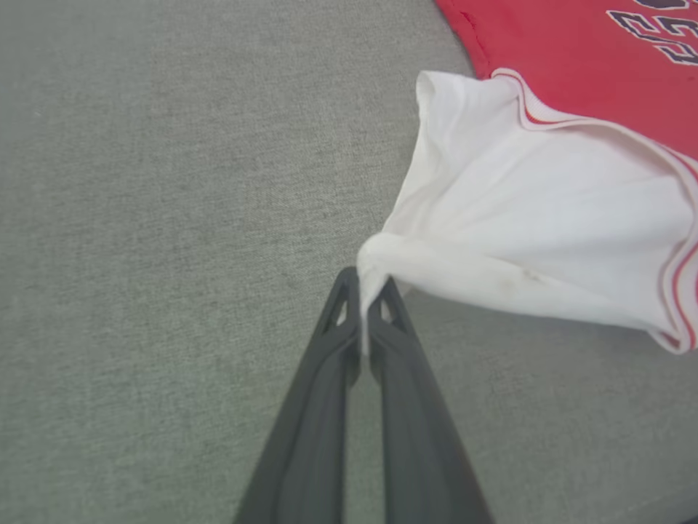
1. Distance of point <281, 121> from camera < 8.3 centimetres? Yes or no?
No.
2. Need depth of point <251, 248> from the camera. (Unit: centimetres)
15.8 centimetres.
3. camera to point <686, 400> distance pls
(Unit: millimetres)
129 millimetres.
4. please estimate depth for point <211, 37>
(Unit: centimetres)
21.7 centimetres.
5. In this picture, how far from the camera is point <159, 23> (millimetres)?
229 millimetres.
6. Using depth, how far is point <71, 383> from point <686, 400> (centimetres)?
24.4 centimetres.
